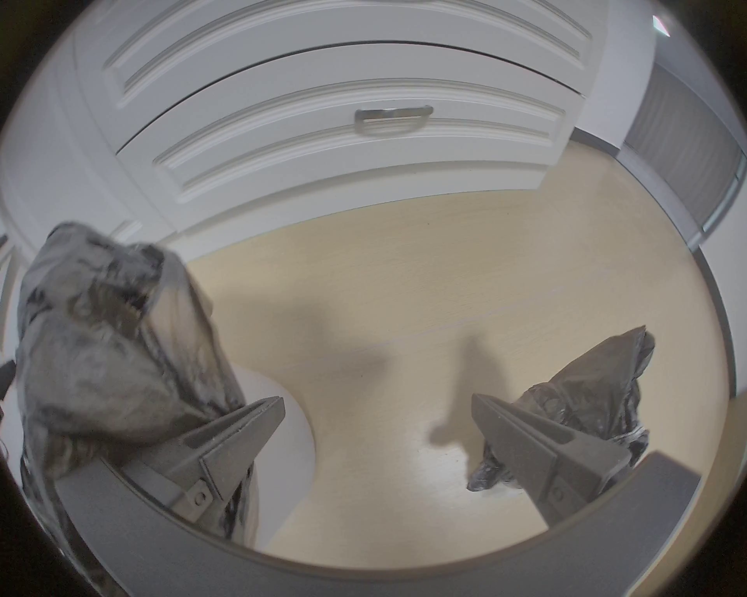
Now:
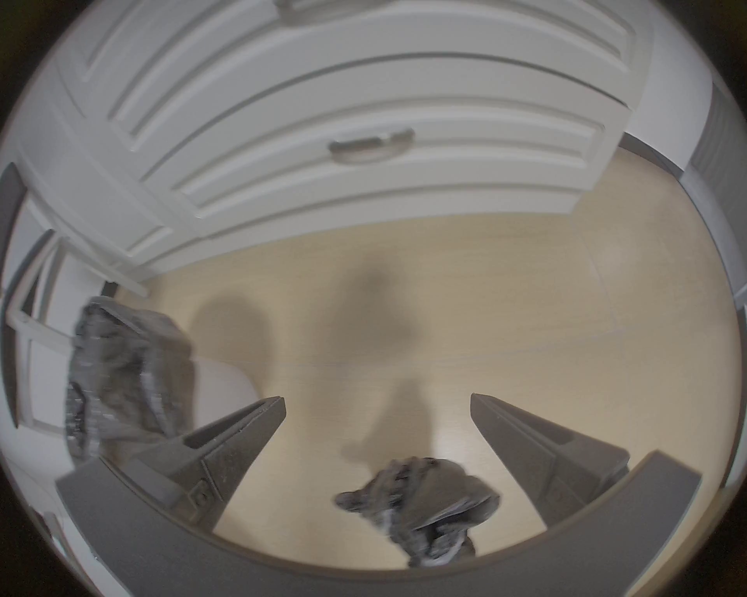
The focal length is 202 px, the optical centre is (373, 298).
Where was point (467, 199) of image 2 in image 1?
[463, 176]
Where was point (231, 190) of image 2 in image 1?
[230, 162]
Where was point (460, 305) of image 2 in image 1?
[485, 262]
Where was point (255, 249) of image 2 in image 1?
[244, 244]
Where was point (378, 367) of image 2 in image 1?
[434, 332]
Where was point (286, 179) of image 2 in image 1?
[299, 150]
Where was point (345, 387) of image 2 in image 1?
[405, 363]
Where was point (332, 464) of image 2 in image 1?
[416, 461]
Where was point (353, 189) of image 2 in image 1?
[367, 164]
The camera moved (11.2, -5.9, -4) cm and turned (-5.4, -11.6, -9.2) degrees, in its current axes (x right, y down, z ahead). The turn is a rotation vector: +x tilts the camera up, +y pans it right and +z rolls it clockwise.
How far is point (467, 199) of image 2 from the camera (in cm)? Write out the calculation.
Match in image 1: (463, 176)
Lens distortion: too large to triangulate
Depth by eye ≈ 30.8 cm
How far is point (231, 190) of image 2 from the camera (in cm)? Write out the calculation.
Match in image 1: (230, 162)
Lens distortion: too large to triangulate
Depth by eye ≈ 26.4 cm
